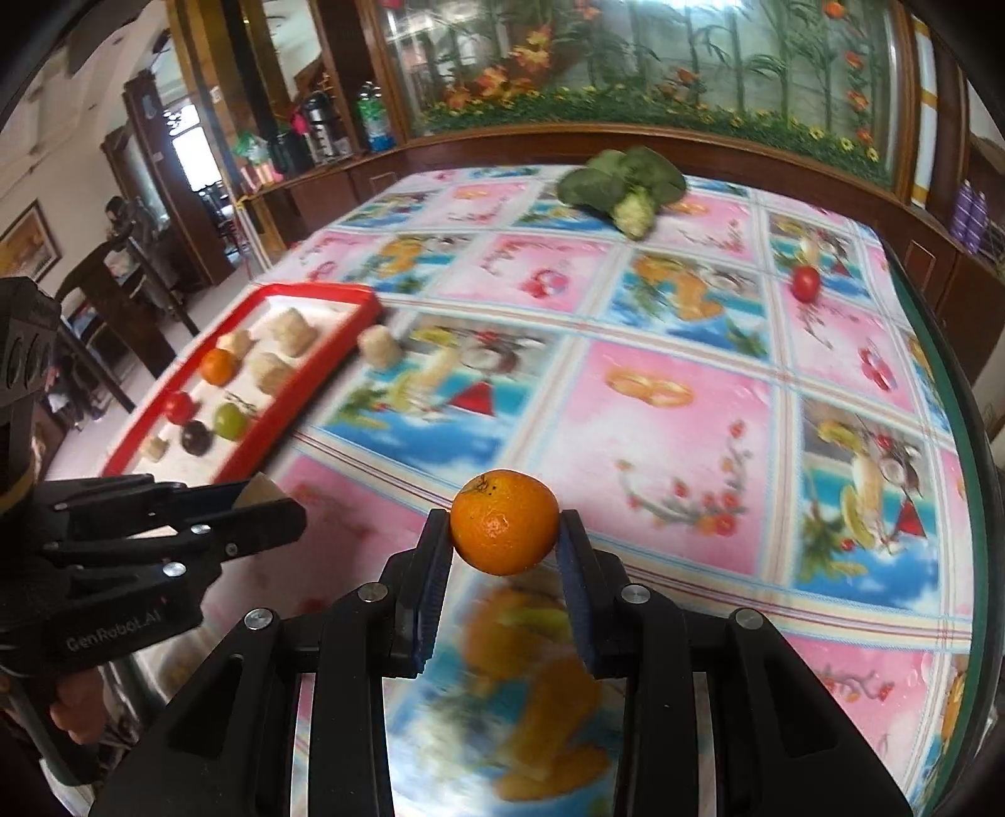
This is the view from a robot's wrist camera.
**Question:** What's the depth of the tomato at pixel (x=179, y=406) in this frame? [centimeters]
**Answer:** 25.8

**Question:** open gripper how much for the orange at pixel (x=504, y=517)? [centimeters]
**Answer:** 3.3

